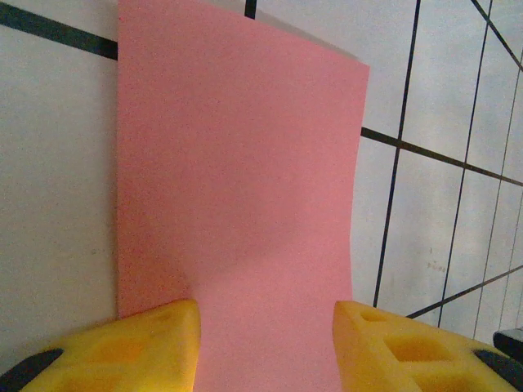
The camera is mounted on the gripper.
The lateral and vertical move bringing the gripper in line with the sheet at [237, 163] is 0.008 meters left and 0.038 meters up.
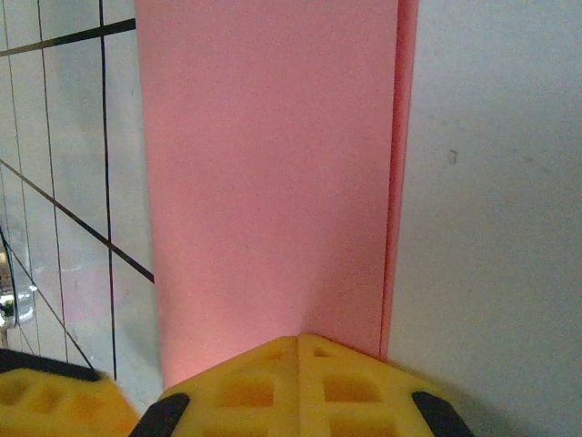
The lateral and vertical move bringing the gripper in line with the sheet at [273, 182] is 0.006 meters left and 0.044 meters up.
